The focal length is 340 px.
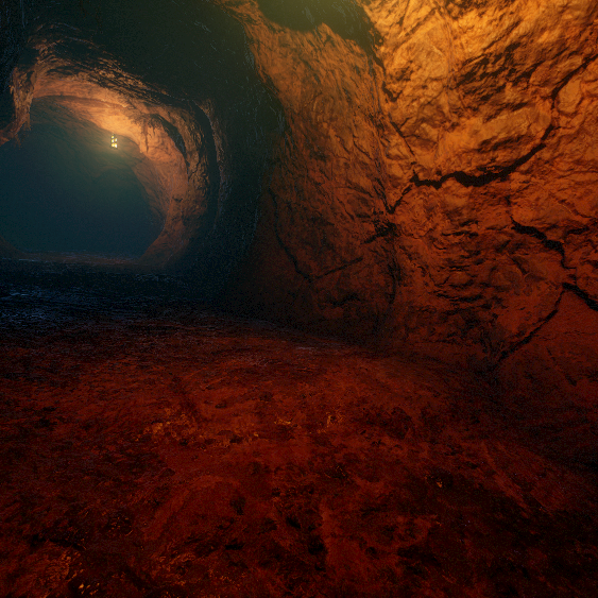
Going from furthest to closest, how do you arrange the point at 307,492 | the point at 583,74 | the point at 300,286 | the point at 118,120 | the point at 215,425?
the point at 118,120 → the point at 300,286 → the point at 583,74 → the point at 215,425 → the point at 307,492

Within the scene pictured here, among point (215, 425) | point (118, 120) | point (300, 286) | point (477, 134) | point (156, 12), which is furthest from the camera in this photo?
point (118, 120)

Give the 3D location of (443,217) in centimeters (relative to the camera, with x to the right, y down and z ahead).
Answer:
(176, -98, 408)

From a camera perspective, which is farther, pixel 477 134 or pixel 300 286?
pixel 300 286

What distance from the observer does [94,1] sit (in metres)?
6.12

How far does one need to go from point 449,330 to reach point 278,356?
214 centimetres

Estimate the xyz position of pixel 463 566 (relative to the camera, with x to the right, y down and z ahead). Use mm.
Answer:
(747, 1214, 1455)

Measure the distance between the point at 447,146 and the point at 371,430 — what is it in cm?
329

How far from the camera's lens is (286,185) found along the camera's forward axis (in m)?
6.61

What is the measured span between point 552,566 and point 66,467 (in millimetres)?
2464

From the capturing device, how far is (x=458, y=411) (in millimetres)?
2770

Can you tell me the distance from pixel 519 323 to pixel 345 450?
2.40 metres

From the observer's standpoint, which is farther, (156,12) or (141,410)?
(156,12)

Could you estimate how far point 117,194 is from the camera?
1605 centimetres

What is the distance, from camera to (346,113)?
512cm

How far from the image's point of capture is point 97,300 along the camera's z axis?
19.8ft

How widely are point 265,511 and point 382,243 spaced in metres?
4.25

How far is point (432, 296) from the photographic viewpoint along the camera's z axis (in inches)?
167

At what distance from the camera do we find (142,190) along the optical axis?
51.2ft

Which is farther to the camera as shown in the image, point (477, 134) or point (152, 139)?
point (152, 139)

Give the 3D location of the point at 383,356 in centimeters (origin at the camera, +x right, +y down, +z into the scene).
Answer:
(105, 71, 410)

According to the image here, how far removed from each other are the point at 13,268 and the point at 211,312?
5514 millimetres

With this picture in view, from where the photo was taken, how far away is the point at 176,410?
2516mm
